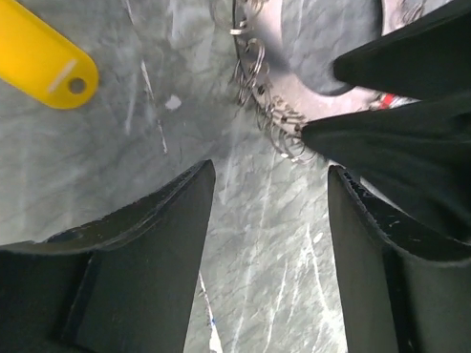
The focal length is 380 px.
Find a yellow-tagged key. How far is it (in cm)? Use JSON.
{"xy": [23, 51], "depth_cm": 11.7}
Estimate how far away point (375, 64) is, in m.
0.174
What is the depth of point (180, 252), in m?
0.106
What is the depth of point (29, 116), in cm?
12.6
